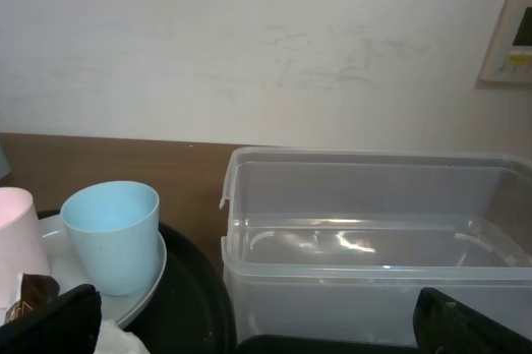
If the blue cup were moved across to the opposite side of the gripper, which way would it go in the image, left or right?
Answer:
right
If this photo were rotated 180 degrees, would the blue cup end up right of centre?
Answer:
yes
